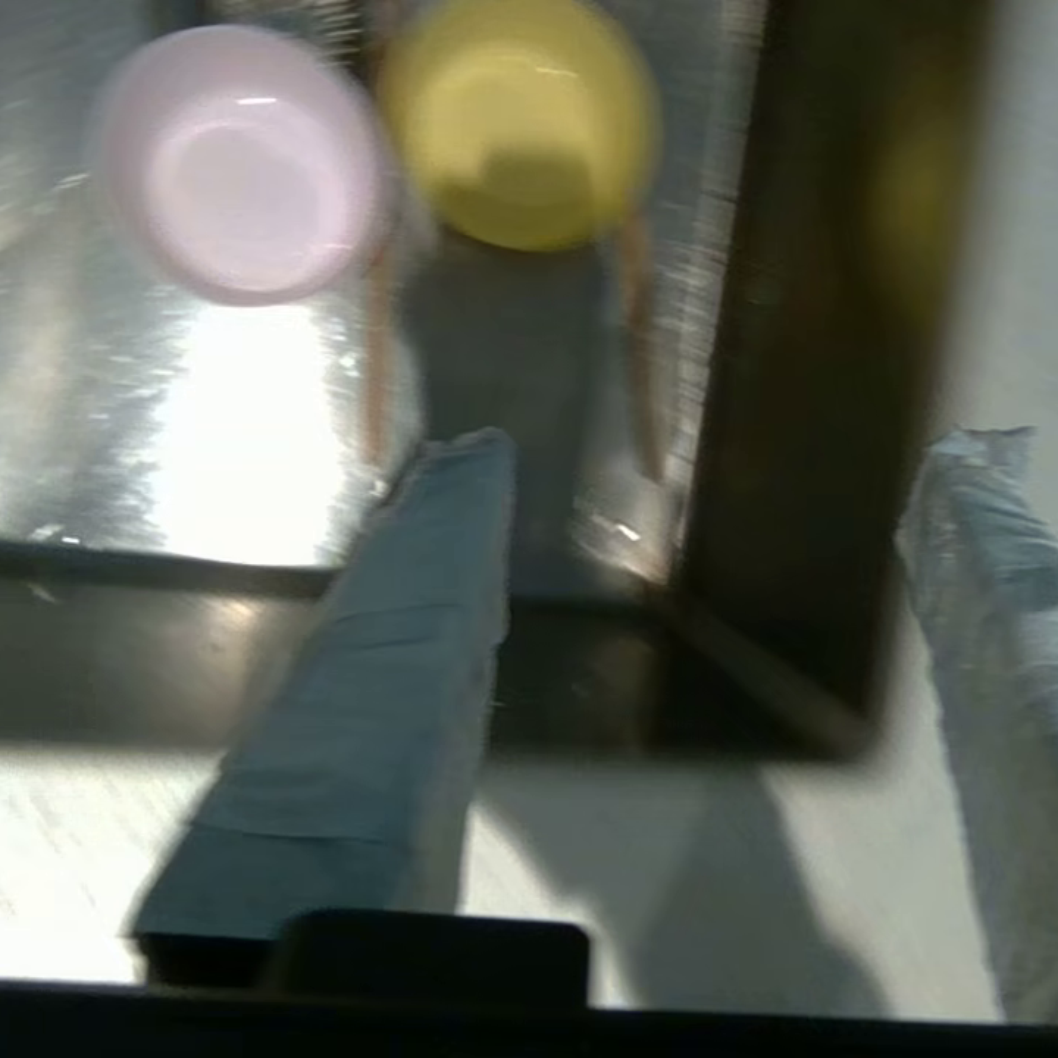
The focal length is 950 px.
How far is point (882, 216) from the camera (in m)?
0.377
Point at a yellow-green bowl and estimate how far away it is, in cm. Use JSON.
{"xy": [519, 124], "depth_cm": 47.0}
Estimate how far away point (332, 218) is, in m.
0.460
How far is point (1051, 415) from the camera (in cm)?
34.2
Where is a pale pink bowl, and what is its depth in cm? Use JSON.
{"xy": [244, 163], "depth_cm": 44.8}
